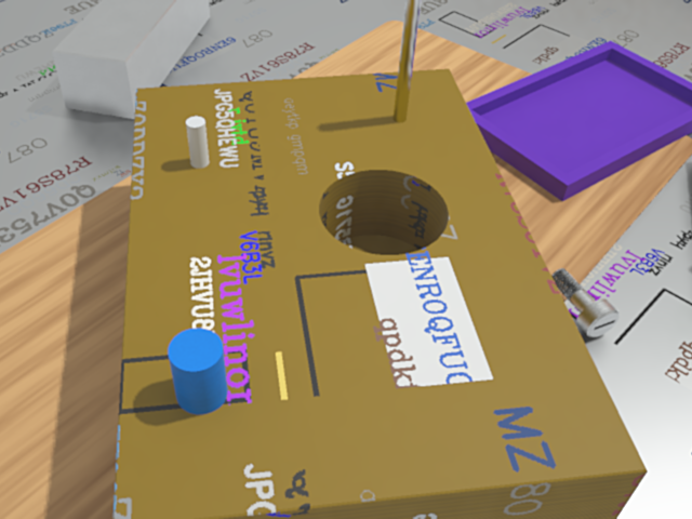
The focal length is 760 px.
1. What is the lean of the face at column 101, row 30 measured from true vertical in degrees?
90°
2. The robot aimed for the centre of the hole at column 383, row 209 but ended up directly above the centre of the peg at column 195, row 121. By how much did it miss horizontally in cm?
8 cm
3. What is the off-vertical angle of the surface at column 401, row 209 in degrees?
0°
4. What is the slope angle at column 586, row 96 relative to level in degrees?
0°
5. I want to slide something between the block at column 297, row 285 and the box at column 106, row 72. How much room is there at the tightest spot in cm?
6 cm
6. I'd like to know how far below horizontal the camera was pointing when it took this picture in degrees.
45°
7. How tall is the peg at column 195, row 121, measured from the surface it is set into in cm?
2 cm
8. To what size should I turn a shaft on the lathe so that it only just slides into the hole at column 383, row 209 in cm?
5 cm
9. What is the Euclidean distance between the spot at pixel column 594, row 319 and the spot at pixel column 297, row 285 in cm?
13 cm
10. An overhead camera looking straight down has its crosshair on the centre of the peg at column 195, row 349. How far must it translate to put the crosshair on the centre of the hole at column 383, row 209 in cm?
10 cm
